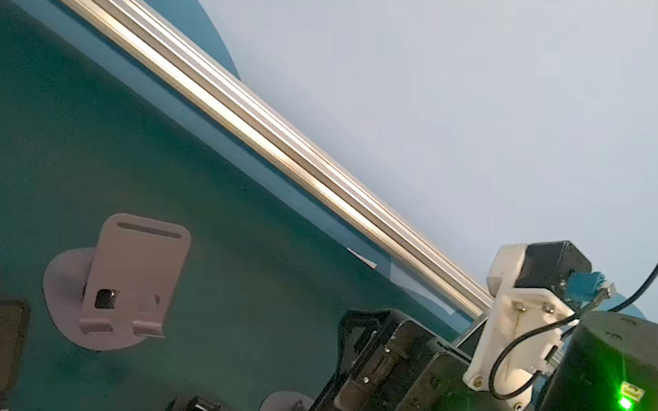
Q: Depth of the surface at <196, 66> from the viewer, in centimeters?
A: Around 46.0cm
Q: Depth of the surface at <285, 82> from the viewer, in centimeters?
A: Around 49.6cm
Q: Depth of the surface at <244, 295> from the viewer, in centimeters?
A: Around 46.8cm
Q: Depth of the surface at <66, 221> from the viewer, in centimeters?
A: Around 39.1cm
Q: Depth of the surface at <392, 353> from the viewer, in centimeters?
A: Around 25.2cm
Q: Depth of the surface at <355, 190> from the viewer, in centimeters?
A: Around 52.5cm
